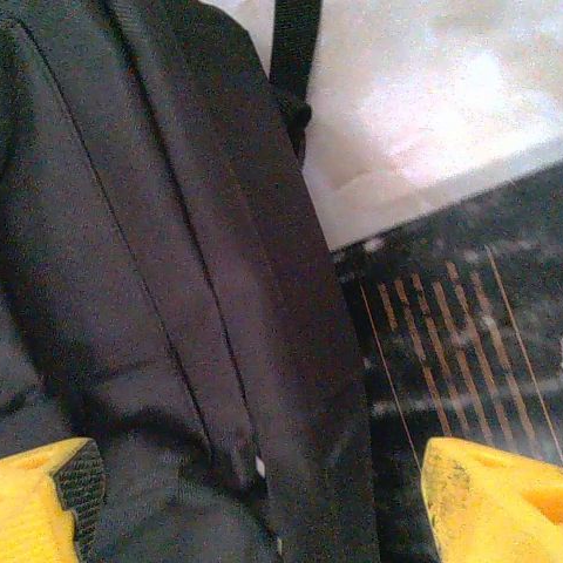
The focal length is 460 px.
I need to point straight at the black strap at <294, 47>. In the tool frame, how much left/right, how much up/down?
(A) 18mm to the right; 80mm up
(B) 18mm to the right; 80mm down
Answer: A
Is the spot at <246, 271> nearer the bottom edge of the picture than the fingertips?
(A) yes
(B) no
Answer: B
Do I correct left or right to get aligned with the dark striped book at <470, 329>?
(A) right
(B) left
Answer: A
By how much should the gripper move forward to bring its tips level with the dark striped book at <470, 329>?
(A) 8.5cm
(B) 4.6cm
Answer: A
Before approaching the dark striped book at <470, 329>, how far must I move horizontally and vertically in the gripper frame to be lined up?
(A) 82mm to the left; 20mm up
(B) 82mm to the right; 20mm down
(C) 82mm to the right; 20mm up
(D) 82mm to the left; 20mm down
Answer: B
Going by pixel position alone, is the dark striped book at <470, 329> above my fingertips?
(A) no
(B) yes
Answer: B
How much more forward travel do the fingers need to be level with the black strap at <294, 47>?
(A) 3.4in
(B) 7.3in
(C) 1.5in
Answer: B
